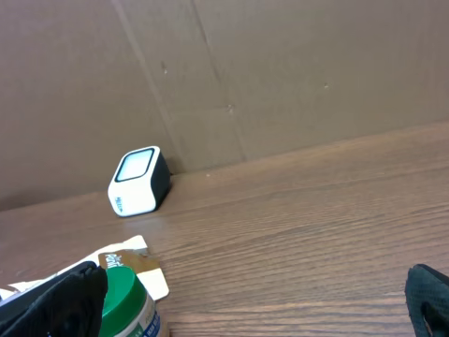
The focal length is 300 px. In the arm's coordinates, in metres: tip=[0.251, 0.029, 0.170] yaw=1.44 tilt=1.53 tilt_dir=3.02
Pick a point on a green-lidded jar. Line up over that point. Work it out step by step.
Green-lidded jar: pixel (130, 316)
Where the gripper would land: below the image
Error right in the image: about -0.149 m
Error up in the image: about 0.099 m
Image right, in the arm's axes = (cos(yaw), sin(yaw)) = (cos(1.44), sin(1.44)) = (0.130, 0.991)
Image up, in the arm's axes = (-sin(yaw), cos(yaw)) = (-0.991, 0.130)
Move = error right * image right + error up * image up = -0.149 * (0.130, 0.991) + 0.099 * (-0.991, 0.130) = (-0.117, -0.135) m
Target = tip + move = (0.251, 0.029) + (-0.117, -0.135) = (0.134, -0.106) m
Distance to move = sqrt((-0.117)^2 + (-0.135)^2) = 0.179 m
Lined up before the move (within 0.02 m)? 0.179 >= 0.02, so no
